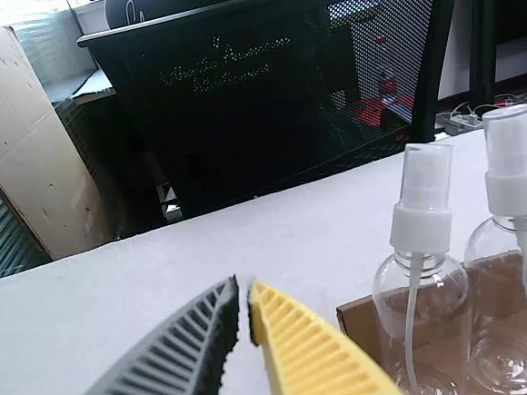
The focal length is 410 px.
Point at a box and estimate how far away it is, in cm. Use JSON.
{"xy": [25, 152], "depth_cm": 111.8}
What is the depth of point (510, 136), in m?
0.166
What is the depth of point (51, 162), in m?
1.226
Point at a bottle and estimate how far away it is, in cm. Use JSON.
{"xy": [422, 285], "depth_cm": 17.7}
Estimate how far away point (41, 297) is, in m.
0.425
